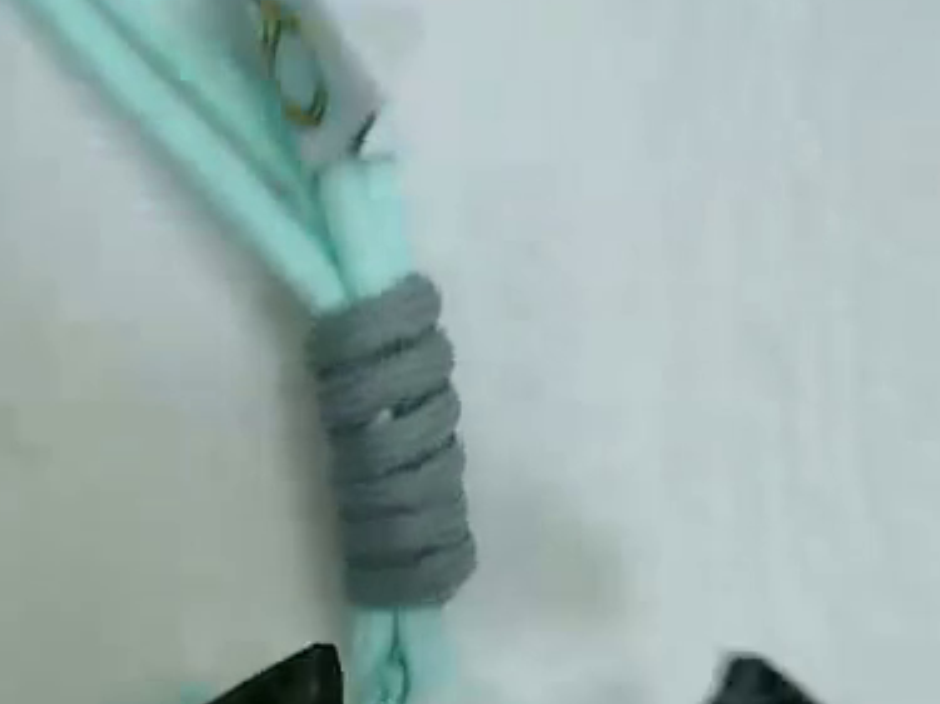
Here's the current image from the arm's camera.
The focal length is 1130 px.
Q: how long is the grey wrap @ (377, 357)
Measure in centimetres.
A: Roughly 3.9 centimetres.
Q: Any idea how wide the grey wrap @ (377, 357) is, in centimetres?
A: Roughly 1.5 centimetres.
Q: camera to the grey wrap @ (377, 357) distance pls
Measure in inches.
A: Roughly 5.5 inches.
